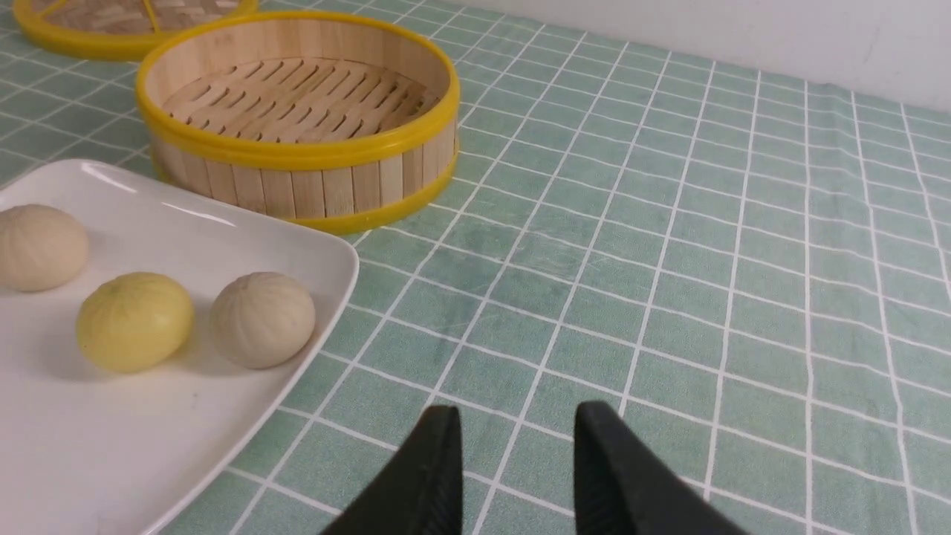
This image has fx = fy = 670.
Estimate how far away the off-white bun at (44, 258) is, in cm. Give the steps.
Physical size ≈ 4.7 cm
Opposite edges: (44, 206), (44, 290)
Size in the image = 290 - 206 = 84 px
Depth = focal length * physical size / size in the image = 670 * 4.7 / 84 = 37.5 cm
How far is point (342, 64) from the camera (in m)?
0.584
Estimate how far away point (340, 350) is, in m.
0.372
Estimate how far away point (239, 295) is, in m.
0.336
